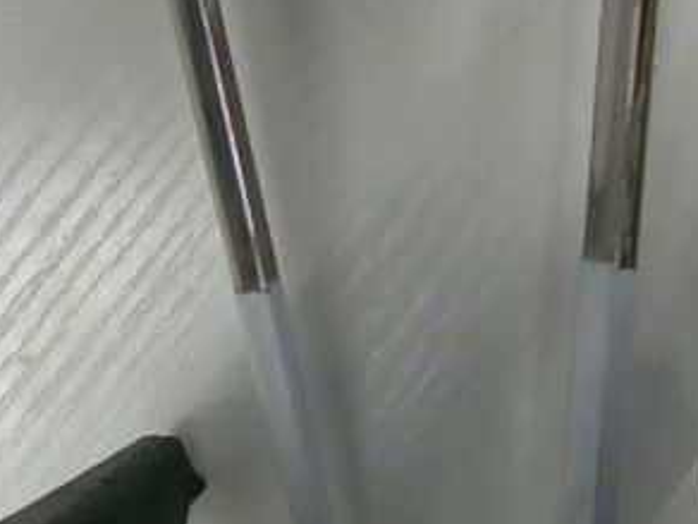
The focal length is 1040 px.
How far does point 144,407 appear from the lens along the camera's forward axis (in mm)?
156

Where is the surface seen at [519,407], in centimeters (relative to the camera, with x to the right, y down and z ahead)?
(2.6, 2.2, 15.4)

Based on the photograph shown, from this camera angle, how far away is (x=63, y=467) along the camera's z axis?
0.156 m

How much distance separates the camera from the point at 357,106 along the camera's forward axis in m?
0.153

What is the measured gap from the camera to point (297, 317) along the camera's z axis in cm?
15.4

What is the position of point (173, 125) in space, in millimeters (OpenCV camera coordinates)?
(-25, -19, 154)

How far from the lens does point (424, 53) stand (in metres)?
0.152

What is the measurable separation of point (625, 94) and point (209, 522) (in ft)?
0.292

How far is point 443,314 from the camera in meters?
0.154

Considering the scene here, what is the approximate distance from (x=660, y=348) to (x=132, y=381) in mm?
79

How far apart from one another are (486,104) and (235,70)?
0.037 metres

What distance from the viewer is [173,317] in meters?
0.155

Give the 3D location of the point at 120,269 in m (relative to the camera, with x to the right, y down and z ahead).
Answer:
(-0.033, 0.001, 0.155)

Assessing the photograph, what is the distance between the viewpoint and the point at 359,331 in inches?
6.07

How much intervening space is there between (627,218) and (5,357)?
0.094 meters

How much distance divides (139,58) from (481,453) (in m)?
0.076

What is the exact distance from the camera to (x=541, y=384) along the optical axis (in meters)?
0.154

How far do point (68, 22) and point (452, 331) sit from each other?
0.070 m
